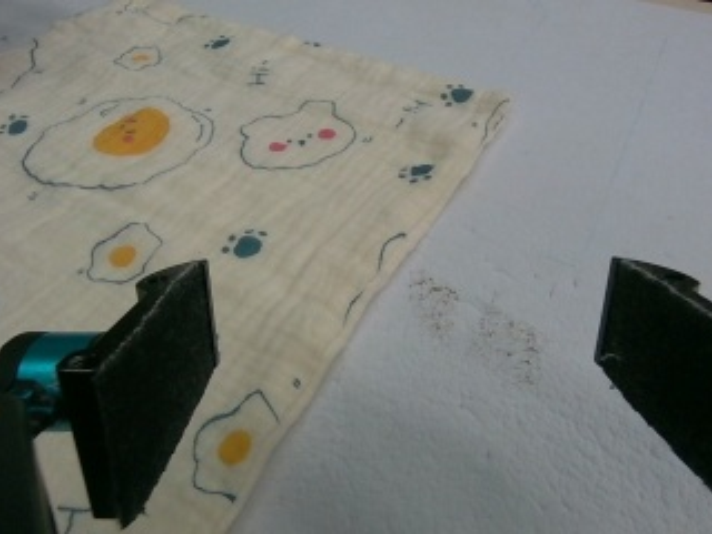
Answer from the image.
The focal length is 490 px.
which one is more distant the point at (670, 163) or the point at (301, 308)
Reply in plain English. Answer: From the camera's viewpoint, the farther of the point at (670, 163) and the point at (301, 308) is the point at (670, 163).
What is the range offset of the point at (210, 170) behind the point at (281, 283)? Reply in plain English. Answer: The front-to-back separation from the point at (281, 283) back to the point at (210, 170) is 4 centimetres.
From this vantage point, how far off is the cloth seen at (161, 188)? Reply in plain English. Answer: The camera is separated from the cloth seen at (161, 188) by 21 centimetres.
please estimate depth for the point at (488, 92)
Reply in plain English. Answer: The camera sees the point at (488, 92) at a depth of 25 centimetres.
